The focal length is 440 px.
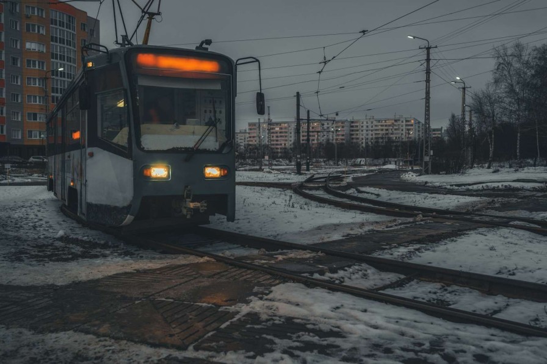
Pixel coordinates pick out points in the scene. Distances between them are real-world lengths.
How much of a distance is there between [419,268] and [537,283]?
4.24 feet

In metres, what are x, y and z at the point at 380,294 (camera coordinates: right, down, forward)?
(1.08, 1.13, 4.46)

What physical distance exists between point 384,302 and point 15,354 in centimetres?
321

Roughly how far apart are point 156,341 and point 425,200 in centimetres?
1420

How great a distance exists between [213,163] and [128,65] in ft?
6.78

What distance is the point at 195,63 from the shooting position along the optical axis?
7.50m

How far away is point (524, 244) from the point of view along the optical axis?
25.0 ft

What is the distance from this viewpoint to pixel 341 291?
4742 mm

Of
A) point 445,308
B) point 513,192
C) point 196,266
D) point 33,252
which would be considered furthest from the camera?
point 513,192

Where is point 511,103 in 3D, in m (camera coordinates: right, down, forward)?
(23.43, -7.68, 43.62)

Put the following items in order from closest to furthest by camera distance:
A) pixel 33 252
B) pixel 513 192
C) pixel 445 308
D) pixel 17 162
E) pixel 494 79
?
pixel 445 308 → pixel 33 252 → pixel 513 192 → pixel 494 79 → pixel 17 162

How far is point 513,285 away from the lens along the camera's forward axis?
475 centimetres

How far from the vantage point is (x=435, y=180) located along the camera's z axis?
27078 mm

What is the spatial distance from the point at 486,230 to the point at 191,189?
586 cm

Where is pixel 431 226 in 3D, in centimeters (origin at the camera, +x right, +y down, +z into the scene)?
(342, 96, 958)

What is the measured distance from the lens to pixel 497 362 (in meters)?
3.09

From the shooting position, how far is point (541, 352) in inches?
127

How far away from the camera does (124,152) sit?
703 cm

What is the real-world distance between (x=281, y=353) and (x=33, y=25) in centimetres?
7687

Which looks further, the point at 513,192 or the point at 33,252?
the point at 513,192

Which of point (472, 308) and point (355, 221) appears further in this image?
point (355, 221)

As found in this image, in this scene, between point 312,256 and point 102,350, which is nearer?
point 102,350

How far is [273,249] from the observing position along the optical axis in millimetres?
7445
